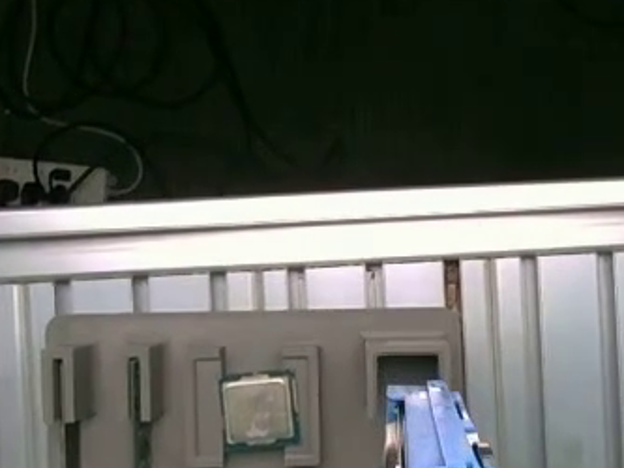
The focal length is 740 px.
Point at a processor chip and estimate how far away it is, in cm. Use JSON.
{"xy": [259, 401], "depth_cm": 35.8}
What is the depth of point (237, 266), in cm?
37.9
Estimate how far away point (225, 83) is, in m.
1.190
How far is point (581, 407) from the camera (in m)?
0.385
